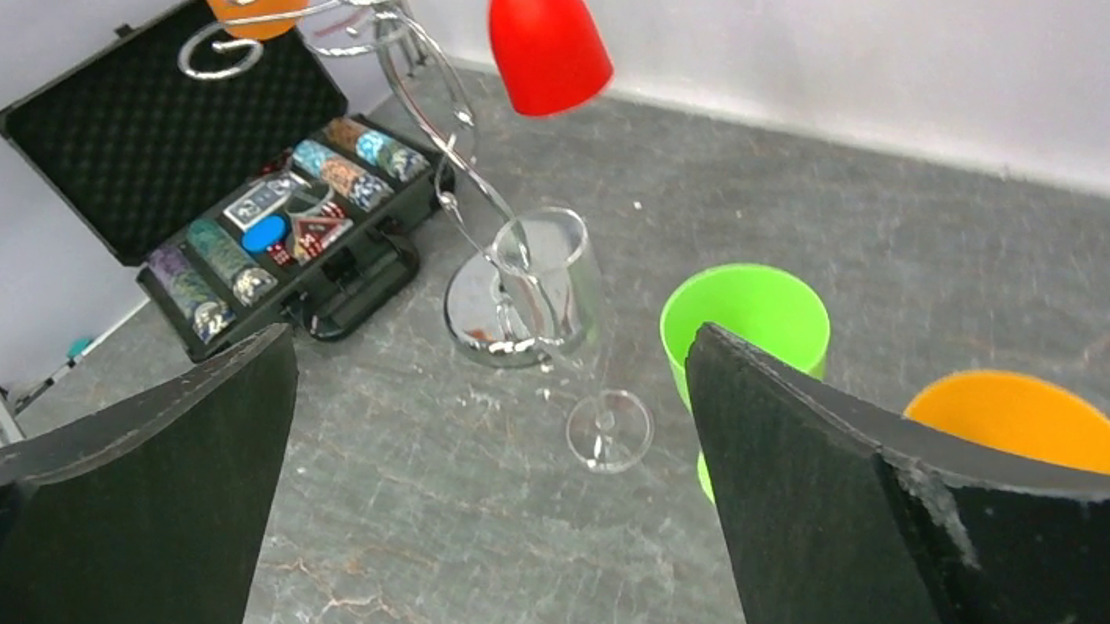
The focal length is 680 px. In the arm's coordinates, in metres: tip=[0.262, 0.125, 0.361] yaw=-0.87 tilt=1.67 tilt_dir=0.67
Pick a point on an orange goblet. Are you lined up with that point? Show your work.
Orange goblet: at (1021, 422)
Spot straight below the gripper: below the image
Offset right in the image ≈ 0.178 m
Offset up in the image ≈ 0.063 m
Image right, in the arm's axes = (cos(yaw), sin(yaw)) = (cos(-0.87), sin(-0.87)) = (0.645, -0.764)
Image up, in the arm's axes = (-sin(yaw), cos(yaw)) = (0.764, 0.645)
Move = offset right × image right + offset up × image up = 0.178 × (0.645, -0.764) + 0.063 × (0.764, 0.645) = (0.163, -0.095) m
Target = tip + move = (0.262, 0.125) + (0.163, -0.095) = (0.425, 0.030) m
Distance to move = √(0.163² + (-0.095)²) = 0.189 m
Lined up (within 0.02 m)? 0.189 ≥ 0.02, so no
